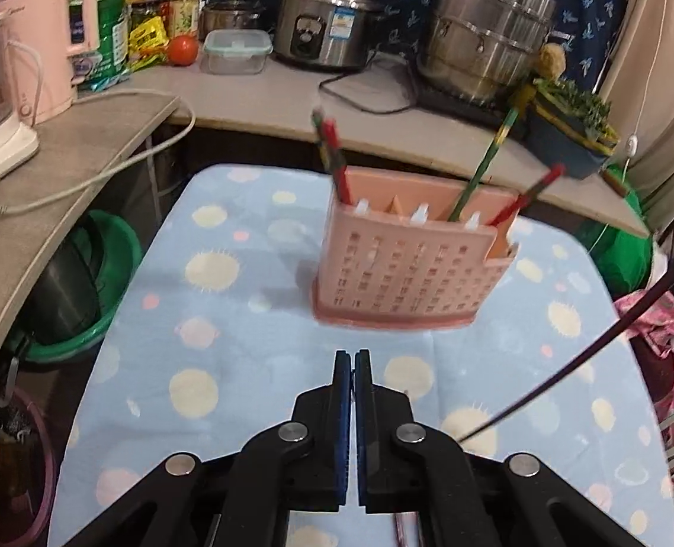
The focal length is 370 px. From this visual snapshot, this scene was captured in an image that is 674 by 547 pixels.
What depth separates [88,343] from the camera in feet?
1.49

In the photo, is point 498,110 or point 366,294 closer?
point 366,294

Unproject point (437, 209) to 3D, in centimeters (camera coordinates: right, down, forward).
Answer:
(9.8, -6.3, 34.2)

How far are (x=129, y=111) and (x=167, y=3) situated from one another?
0.50 meters

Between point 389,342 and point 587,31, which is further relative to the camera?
point 587,31

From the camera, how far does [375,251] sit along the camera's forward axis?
0.30m

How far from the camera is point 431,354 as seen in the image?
1.194 ft

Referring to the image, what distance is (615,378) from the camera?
373mm

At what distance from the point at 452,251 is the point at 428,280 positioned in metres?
0.04

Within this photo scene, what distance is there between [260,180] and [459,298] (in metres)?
0.33

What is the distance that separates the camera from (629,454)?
29.6cm

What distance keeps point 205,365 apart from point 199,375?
1.2 cm

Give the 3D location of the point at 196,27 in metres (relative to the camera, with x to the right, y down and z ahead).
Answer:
(-0.388, -0.660, 0.767)

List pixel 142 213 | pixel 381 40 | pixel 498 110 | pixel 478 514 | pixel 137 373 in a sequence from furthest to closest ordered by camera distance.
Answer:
pixel 381 40 > pixel 498 110 > pixel 142 213 > pixel 137 373 > pixel 478 514

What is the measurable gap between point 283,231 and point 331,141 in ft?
0.81

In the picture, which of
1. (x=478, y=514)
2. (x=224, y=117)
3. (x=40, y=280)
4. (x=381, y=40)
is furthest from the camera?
(x=381, y=40)

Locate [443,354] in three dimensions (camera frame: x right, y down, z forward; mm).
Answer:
(111, 86, 366)

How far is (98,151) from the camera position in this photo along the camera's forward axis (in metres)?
0.39

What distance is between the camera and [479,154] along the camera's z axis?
641mm

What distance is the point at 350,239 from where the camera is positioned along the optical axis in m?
0.29

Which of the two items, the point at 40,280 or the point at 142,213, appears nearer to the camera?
the point at 40,280

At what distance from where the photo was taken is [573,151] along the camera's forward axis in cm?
62.7

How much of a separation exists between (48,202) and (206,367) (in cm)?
26.9
